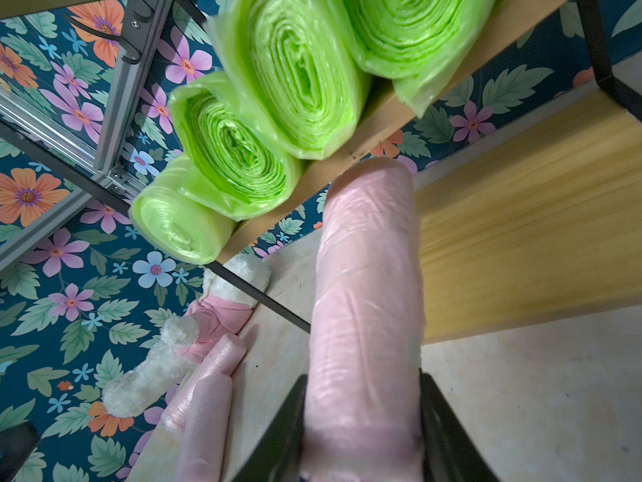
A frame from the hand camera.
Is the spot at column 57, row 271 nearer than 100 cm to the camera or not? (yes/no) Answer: Yes.
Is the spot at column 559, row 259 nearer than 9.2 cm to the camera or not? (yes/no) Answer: No.
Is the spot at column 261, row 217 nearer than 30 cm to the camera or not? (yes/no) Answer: Yes.
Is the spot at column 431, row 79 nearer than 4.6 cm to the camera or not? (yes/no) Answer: No.
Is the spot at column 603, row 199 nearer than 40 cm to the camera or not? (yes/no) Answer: Yes.
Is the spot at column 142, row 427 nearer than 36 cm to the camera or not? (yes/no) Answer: No.
